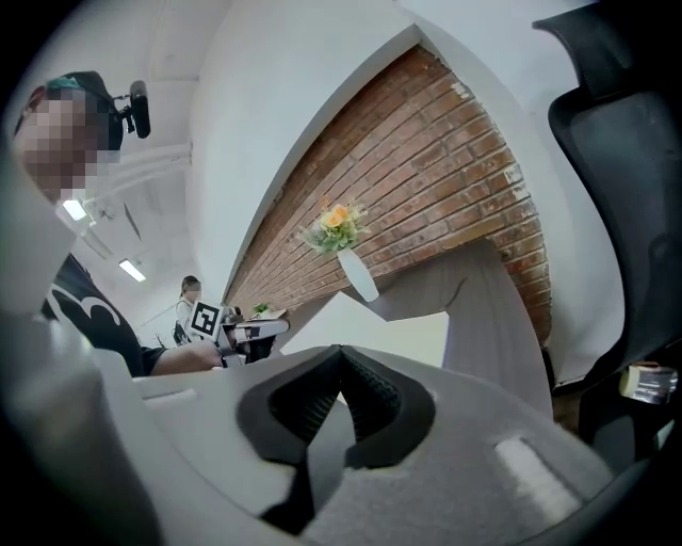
Seen from the camera, the spot at pixel (352, 182) lies at a depth of 24.6 inches.
The depth of the spot at pixel (452, 337) is 9.1 inches.
From where the picture was taken, the spot at pixel (401, 354) is about 10.4 inches away.
Of the spot at pixel (336, 238) and the spot at pixel (336, 298), the one in front from the camera's view is the spot at pixel (336, 298).
Relative to the camera, the spot at pixel (262, 150) sits at a depth of 24.8 inches.
